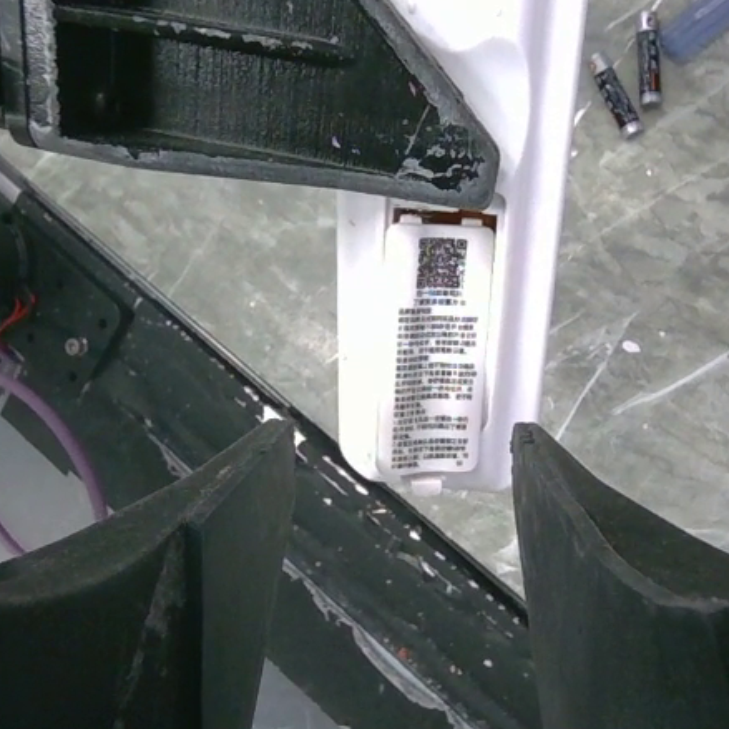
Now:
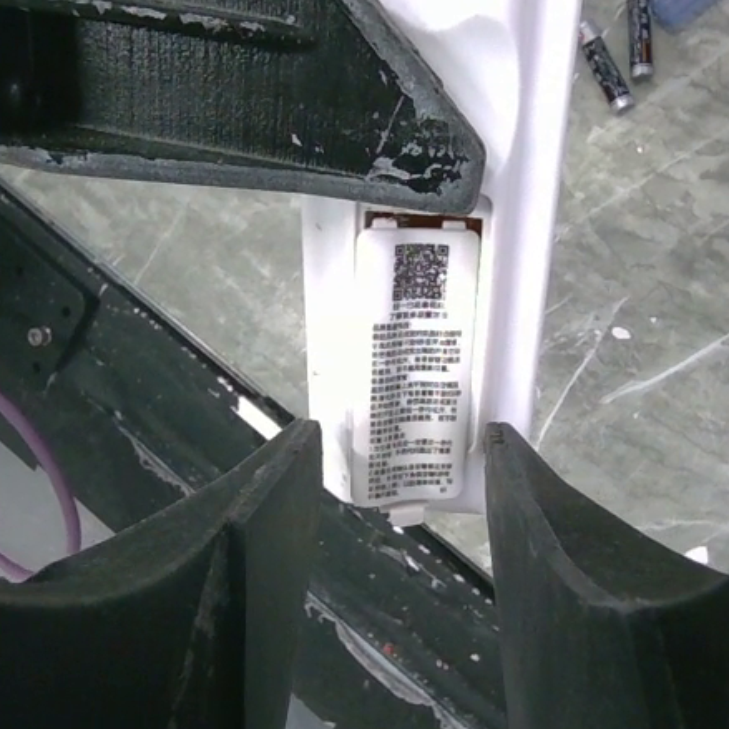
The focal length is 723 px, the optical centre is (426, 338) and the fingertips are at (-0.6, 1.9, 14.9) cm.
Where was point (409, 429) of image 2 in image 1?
[429, 406]
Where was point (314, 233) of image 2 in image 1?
[347, 228]
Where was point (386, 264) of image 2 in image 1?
[411, 255]
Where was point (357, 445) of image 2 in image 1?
[383, 419]
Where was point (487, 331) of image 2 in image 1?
[500, 319]
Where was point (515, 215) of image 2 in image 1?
[526, 213]
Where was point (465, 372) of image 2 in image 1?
[480, 355]
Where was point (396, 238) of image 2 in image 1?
[420, 232]
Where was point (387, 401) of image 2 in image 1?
[410, 378]
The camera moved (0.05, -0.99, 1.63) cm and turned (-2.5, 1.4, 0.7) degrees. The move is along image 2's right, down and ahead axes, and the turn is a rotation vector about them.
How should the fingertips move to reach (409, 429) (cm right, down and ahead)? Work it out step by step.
Match in image 1: (429, 406)
Lens distortion: small
With the camera's turn undone = (429, 406) rotated by (2.5, -1.4, -0.7) degrees = (412, 374)
Shift in y = 374 − 429 = -55 px
Pixels from centre = 374 − 338 = 36 px
Depth = (focal length × move down − pixels from centre × move ahead) ÷ shift = (723 × (-0.99) − 36 × 1.63) ÷ (-55) = (-715.77 − 58.68) ÷ (-55) = -774.45 ÷ (-55) = 14.1 cm
Right of the camera = (x − centre x) × depth ÷ focal length = (409 − 426) × 14.1 ÷ 723 = -0.3 cm
Down from the camera = (y − centre y) × depth ÷ focal length = (429 − 338) × 14.1 ÷ 723 = 1.8 cm
Offset = (right, down, depth) − fingertips = (-0.3, 1.8, 14.1) − (-0.6, 1.9, 14.9) = (0.3, -0.1, -0.8) cm
Would the fingertips close on that exact spot? yes
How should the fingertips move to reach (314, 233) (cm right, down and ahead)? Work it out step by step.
Match in image 1: (347, 228)
Lens distortion: small
With the camera's turn undone = (347, 228) rotated by (2.5, -1.4, -0.7) degrees = (327, 196)
Shift in y = 196 − 233 = -37 px
Pixels from centre = 196 − 338 = -142 px
Depth = (focal length × move down − pixels from centre × move ahead) ÷ shift = (723 × (-0.99) − (-142) × 1.63) ÷ (-37) = (-715.77 − (-231.46)) ÷ (-37) = -484.31 ÷ (-37) = 13.1 cm
Right of the camera = (x − centre x) × depth ÷ focal length = (314 − 426) × 13.1 ÷ 723 = -2.0 cm
Down from the camera = (y − centre y) × depth ÷ focal length = (233 − 338) × 13.1 ÷ 723 = -1.9 cm
Offset = (right, down, depth) − fingertips = (-2.0, -1.9, 13.1) − (-0.6, 1.9, 14.9) = (-1.4, -3.8, -1.8) cm
Would the fingertips close on that exact spot? no
